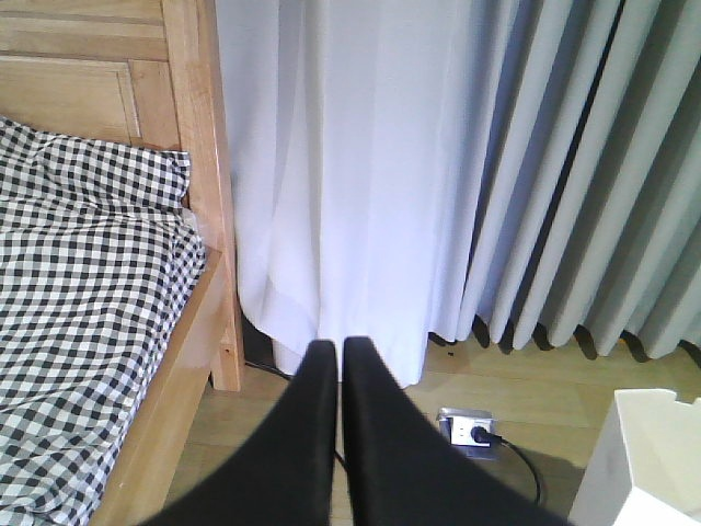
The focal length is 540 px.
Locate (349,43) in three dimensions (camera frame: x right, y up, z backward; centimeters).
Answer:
(1.8, 31.8, -88.0)

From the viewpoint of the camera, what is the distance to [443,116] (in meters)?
0.946

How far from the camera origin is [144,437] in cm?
68.7

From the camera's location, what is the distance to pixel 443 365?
137.1 centimetres

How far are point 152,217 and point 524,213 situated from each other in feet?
2.532

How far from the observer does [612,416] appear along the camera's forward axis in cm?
72.4

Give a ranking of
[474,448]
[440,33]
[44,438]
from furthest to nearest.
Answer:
1. [474,448]
2. [440,33]
3. [44,438]

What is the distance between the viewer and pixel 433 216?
1.038 m

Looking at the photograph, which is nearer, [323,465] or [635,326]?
[323,465]

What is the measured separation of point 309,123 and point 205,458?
28.03 inches

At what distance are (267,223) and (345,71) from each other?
0.338 metres

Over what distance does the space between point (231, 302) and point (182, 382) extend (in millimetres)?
284

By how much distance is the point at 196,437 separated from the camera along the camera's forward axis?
3.812 feet

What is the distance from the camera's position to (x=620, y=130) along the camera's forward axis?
3.608 ft

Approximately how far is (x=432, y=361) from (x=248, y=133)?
748 millimetres

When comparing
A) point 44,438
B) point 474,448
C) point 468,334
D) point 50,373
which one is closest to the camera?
point 44,438

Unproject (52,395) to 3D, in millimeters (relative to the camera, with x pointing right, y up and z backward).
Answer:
(-308, -167, -588)

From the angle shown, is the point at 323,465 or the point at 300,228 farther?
the point at 300,228

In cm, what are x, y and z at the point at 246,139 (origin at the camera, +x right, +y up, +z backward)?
(-17.2, 18.7, -101.4)

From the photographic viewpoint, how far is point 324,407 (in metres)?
0.088

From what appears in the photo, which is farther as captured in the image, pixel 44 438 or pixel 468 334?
pixel 468 334

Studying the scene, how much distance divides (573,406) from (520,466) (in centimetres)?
23.8

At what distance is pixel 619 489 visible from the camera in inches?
25.00
